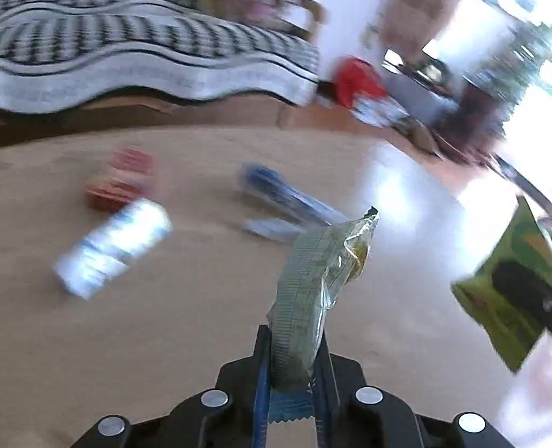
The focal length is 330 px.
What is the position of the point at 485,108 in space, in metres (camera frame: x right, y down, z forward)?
(1.601, -0.934, 2.102)

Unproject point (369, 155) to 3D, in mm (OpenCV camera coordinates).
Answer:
(178, -132, 611)

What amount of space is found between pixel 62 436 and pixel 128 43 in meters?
0.88

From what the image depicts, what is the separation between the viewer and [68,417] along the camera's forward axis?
0.551 feet

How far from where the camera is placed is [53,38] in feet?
2.04

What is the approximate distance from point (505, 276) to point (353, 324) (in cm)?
18.5

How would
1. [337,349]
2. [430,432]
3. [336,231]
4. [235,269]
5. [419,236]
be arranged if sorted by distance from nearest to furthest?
[430,432], [336,231], [337,349], [235,269], [419,236]

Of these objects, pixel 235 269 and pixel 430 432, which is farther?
pixel 235 269

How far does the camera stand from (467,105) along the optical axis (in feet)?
7.22

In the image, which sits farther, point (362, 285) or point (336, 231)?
point (362, 285)

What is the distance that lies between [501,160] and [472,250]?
306.3 cm

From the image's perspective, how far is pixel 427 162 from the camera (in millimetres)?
2044

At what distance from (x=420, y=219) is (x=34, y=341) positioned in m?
0.53

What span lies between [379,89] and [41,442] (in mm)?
2597

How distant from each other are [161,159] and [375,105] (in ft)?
7.46

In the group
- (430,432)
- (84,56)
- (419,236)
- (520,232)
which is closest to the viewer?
(430,432)

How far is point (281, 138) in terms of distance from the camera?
0.54 m

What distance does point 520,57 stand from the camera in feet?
6.29

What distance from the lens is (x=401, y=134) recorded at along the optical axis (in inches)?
89.54

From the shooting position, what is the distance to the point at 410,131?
7.371 feet

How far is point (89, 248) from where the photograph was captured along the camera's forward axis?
0.25m

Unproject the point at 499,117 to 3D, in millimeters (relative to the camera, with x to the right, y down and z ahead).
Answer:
(1817, -915, 2195)

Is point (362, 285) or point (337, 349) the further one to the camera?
point (362, 285)
